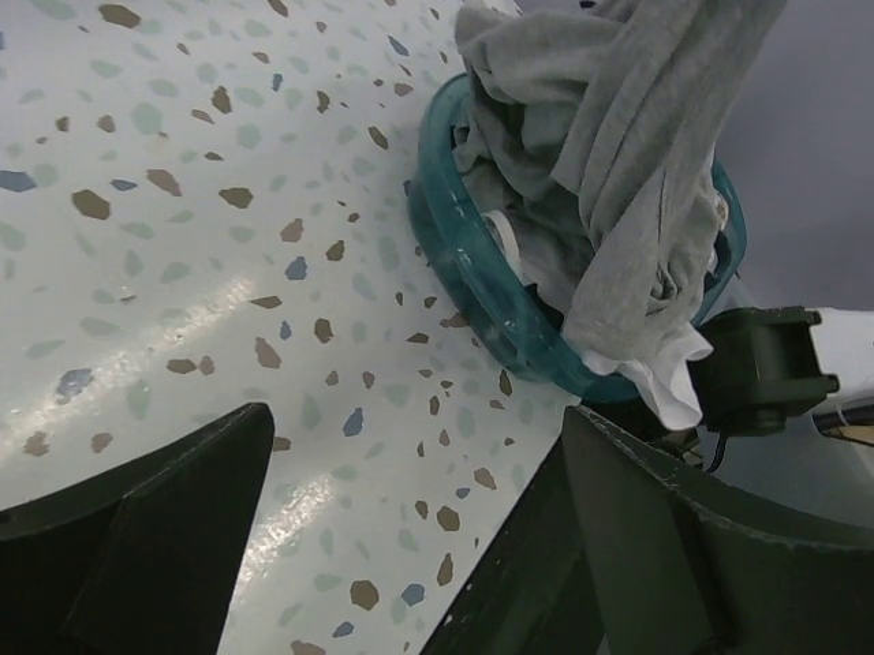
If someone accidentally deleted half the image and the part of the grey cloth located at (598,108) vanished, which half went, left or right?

right

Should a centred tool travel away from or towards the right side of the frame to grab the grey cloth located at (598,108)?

towards

